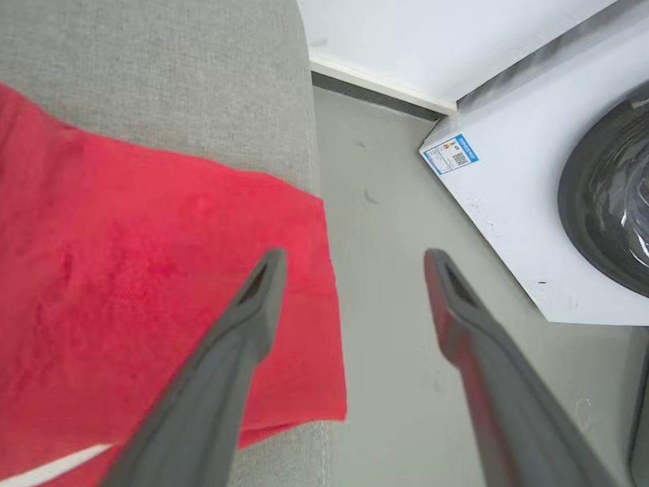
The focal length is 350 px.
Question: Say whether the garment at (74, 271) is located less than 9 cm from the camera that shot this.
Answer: No.

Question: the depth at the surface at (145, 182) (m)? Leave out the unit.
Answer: 0.177

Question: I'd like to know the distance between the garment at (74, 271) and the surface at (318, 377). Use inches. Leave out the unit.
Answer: 5.2

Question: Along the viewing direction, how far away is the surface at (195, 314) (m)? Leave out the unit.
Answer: 0.188

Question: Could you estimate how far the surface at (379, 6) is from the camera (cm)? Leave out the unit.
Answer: 51.7

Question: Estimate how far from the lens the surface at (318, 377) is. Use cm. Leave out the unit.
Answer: 20.1

